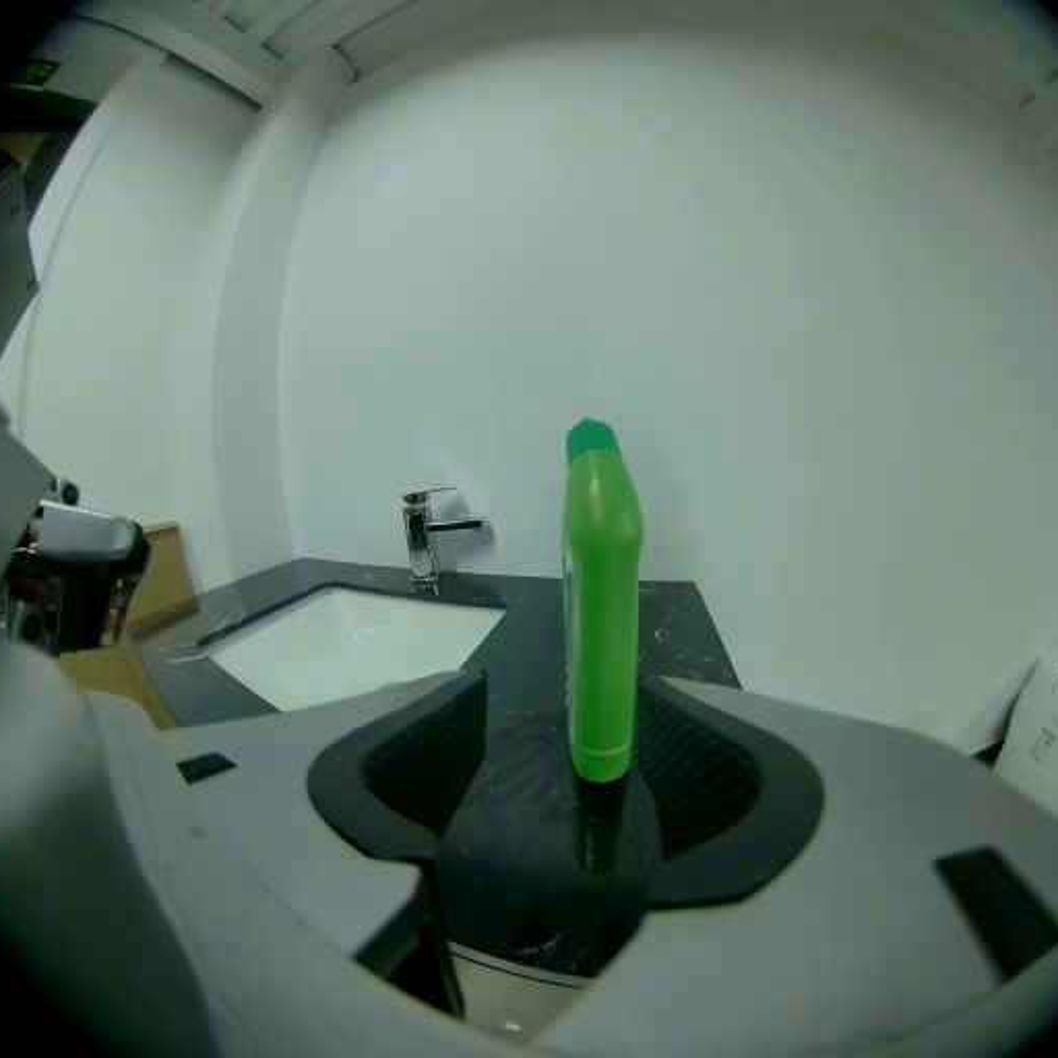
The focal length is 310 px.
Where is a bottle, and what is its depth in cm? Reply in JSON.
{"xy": [600, 600], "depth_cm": 15.0}
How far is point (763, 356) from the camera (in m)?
0.423
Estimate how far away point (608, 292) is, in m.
0.452
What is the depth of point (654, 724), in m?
0.079
